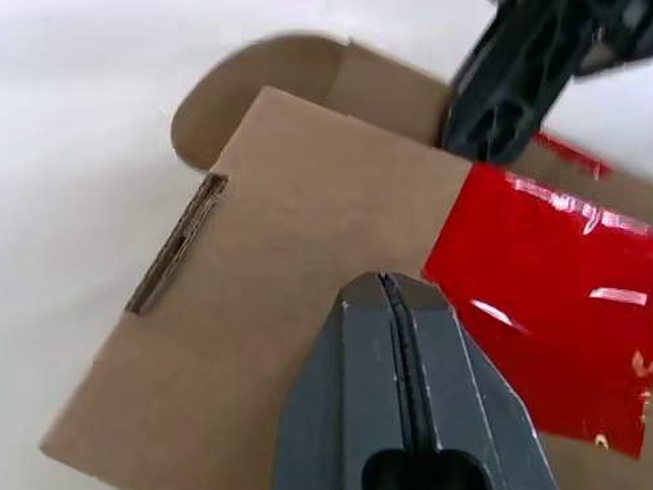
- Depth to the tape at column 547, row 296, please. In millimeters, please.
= 105
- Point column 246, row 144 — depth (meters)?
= 0.118
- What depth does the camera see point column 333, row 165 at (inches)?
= 4.6
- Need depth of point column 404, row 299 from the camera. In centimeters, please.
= 7.8
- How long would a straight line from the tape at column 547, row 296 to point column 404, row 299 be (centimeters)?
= 4.3
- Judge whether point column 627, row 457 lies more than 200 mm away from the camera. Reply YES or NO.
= NO
